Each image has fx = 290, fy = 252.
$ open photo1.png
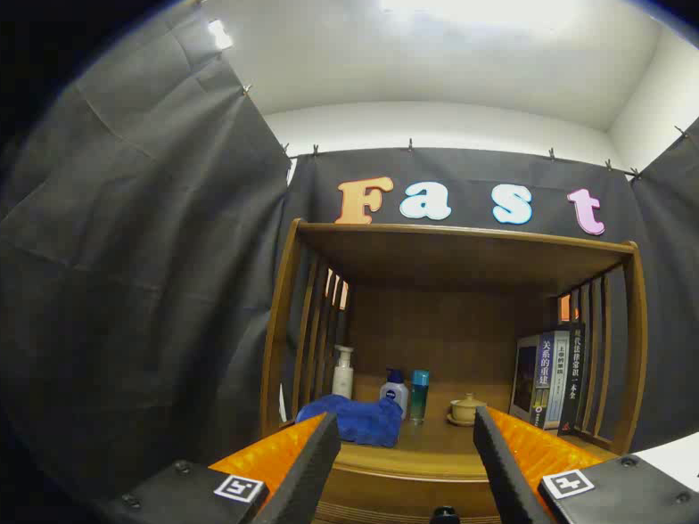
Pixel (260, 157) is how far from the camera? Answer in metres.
1.27 m.
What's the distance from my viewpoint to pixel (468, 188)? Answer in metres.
1.33 m.
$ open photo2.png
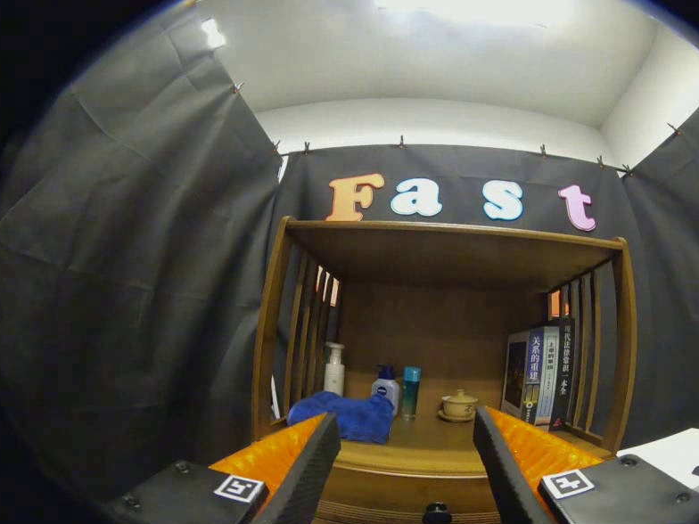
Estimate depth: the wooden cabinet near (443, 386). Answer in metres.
0.64 m.
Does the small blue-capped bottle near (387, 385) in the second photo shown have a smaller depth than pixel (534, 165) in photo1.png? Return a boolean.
True
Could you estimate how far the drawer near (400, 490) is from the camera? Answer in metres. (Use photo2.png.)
0.28 m.
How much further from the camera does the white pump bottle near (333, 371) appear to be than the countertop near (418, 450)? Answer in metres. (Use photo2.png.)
0.24 m.
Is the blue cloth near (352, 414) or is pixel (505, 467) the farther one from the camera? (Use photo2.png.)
The blue cloth near (352, 414).
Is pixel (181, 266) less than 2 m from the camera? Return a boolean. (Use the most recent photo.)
True
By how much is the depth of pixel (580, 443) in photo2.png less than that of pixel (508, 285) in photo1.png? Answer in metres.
0.30 m.
